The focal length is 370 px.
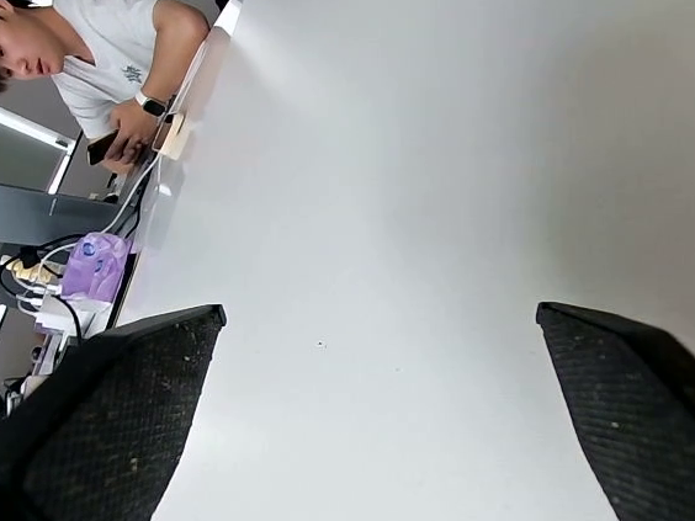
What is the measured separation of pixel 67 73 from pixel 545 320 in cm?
130.3

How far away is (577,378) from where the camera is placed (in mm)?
76

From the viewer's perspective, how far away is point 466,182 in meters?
0.16

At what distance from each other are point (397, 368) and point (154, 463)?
97mm

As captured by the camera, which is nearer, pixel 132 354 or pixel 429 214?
pixel 132 354

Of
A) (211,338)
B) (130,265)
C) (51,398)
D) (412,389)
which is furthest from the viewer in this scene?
(130,265)

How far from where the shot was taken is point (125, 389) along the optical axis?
63mm

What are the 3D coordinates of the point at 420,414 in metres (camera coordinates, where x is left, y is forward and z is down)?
(-0.027, 0.133, 0.057)

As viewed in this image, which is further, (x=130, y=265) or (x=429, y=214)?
(x=130, y=265)

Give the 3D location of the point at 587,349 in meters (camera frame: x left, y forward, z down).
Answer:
(-0.049, 0.073, 0.018)

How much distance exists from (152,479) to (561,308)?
93 millimetres

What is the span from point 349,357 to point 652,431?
0.13 metres

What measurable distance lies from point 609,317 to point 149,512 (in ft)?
0.32

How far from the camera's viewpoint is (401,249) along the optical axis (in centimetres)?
17.3

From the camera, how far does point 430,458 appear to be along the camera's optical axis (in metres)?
0.12

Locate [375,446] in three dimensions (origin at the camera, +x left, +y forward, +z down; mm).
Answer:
(-11, 142, 74)

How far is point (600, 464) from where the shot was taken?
0.220 ft

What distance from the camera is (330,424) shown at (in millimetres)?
163

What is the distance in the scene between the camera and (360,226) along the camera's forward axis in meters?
0.20

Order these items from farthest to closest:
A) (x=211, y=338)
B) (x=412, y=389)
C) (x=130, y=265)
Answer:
(x=130, y=265) > (x=412, y=389) > (x=211, y=338)

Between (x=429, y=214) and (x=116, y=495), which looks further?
(x=429, y=214)

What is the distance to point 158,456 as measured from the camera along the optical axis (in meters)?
0.07

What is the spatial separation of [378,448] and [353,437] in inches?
0.58
